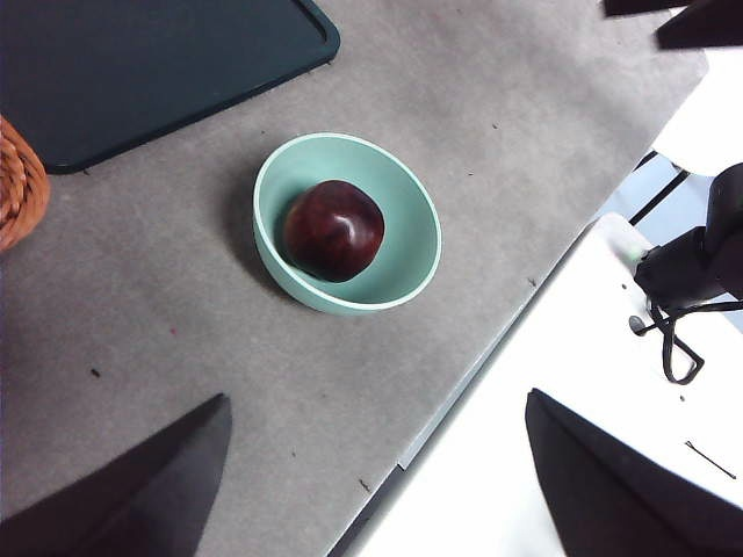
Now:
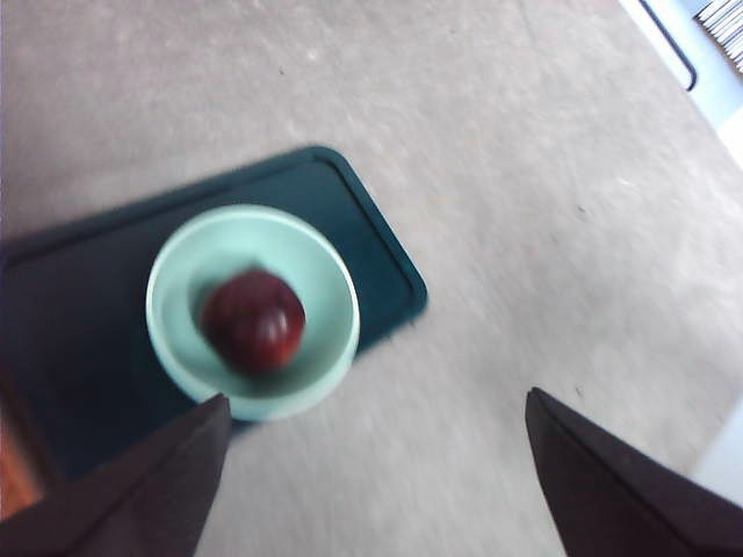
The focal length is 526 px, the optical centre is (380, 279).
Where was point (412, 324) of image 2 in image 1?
[328, 62]
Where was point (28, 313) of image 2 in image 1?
out of view
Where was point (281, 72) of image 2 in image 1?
out of view
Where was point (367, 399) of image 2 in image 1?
[295, 116]
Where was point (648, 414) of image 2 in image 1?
[563, 149]
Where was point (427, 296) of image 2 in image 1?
[341, 41]
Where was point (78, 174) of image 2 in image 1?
out of view
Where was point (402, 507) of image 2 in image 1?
hidden
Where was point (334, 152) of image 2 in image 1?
out of view
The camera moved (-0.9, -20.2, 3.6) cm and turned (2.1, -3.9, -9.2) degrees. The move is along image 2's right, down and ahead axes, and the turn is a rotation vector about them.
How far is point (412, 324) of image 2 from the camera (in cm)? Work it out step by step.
In image 1: (328, 62)
Lens distortion: small
With the camera's turn undone = (328, 62) rotated by (-2.1, 3.9, 9.2) degrees = (397, 82)
Shift in y = 82 - 324 = -242 px
Pixels from centre = 82 - 279 = -197 px
Depth = (focal length * move down - pixels from centre * move ahead) / shift = (526 * (-20.2) - (-197) * 3.6) / (-242) = (-10625.2 - (-709.2)) / (-242) = -9916 / (-242) = 41.0 cm
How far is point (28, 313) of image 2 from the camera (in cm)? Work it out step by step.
In image 1: out of view, so can't triangulate
Depth by eye: about 30.2 cm
